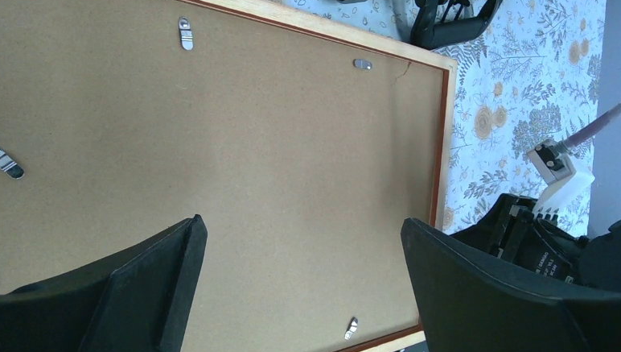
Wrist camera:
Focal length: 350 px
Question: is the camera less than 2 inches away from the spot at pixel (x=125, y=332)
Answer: nope

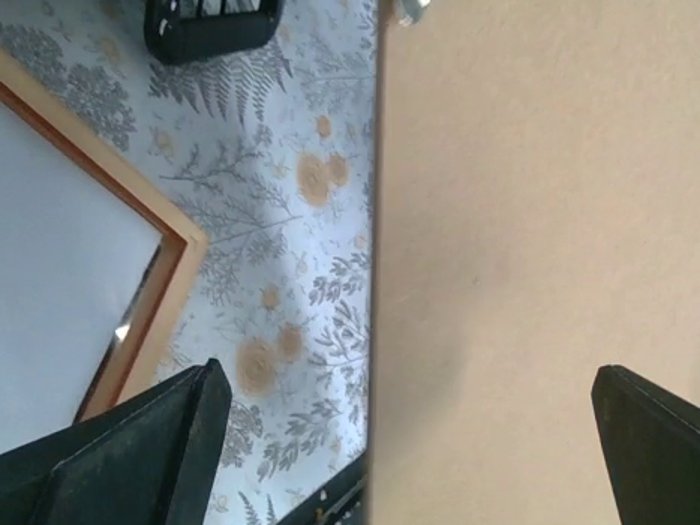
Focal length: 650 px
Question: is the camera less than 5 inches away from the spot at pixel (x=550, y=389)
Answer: nope

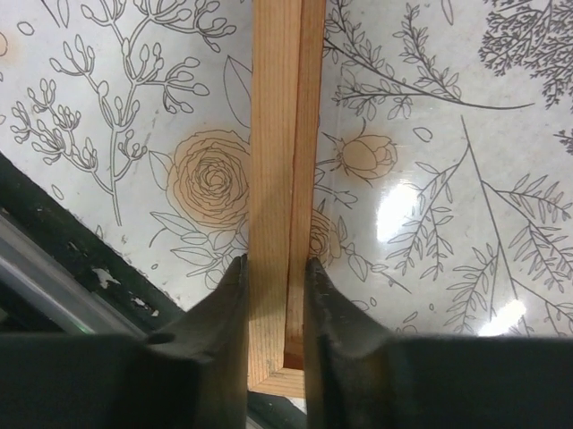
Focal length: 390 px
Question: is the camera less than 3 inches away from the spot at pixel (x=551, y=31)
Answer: nope

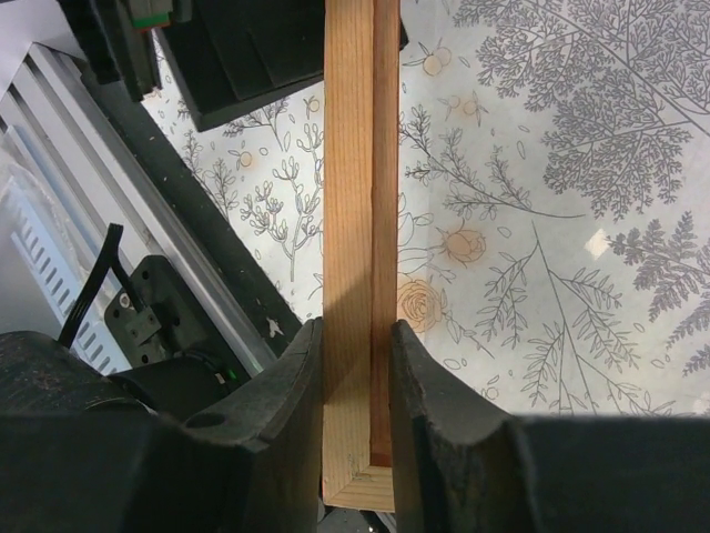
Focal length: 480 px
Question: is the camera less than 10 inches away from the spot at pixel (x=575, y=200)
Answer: yep

